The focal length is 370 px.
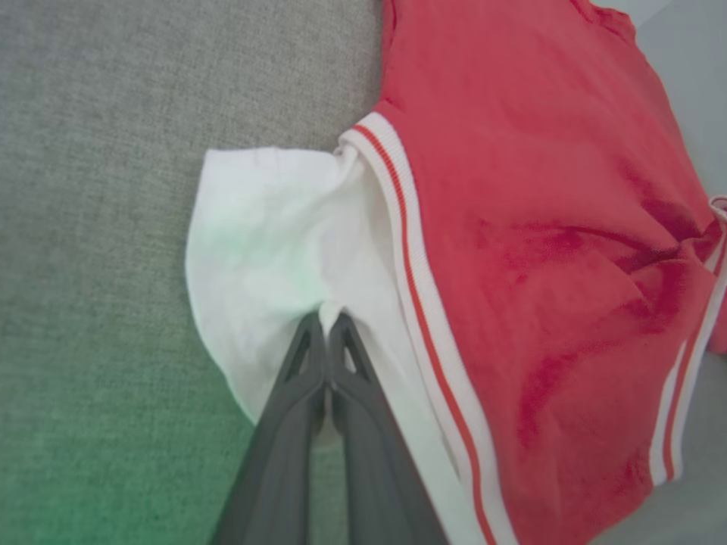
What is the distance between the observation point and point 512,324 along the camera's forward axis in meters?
0.14

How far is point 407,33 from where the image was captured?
154 millimetres

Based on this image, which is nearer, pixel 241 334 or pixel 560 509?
pixel 241 334

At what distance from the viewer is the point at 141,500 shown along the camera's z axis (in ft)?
0.27

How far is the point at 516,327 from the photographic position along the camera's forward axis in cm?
14.5

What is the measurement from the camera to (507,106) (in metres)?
0.18

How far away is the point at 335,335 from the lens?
3.48 inches

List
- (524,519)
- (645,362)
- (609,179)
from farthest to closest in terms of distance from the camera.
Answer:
(609,179) > (645,362) > (524,519)

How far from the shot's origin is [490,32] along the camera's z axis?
0.19 metres

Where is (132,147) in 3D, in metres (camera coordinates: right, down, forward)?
(-0.063, -0.034, 0.097)

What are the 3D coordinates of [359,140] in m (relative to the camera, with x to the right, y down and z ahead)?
(-0.001, -0.041, 0.117)

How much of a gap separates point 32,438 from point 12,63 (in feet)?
0.31

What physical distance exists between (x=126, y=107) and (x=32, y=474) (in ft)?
0.31

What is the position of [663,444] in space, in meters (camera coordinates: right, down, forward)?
(0.122, 0.070, 0.151)

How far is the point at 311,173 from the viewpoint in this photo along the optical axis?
0.360 ft

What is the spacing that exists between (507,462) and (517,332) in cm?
4.7

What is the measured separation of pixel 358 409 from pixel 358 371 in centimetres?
1.2

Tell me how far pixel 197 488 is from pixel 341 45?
161mm

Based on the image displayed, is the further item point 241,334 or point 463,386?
point 463,386

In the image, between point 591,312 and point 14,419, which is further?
point 591,312

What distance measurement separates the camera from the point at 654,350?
16.3 centimetres

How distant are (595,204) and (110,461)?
0.21m

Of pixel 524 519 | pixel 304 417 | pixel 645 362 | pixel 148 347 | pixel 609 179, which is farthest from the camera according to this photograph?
pixel 609 179
